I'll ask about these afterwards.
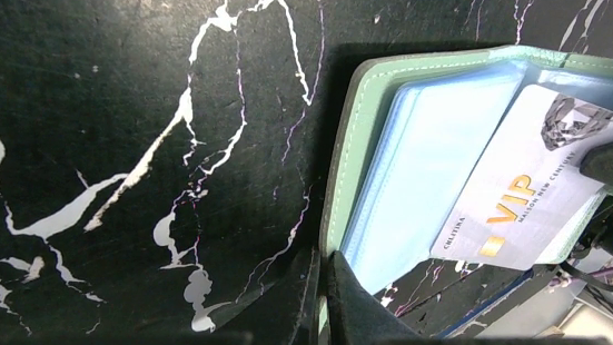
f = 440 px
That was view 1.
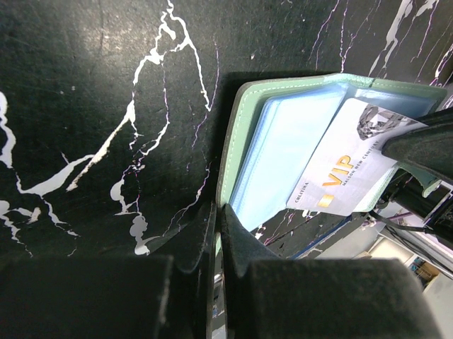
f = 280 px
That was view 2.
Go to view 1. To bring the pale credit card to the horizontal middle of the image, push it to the left.
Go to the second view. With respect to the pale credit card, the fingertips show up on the left side of the frame.
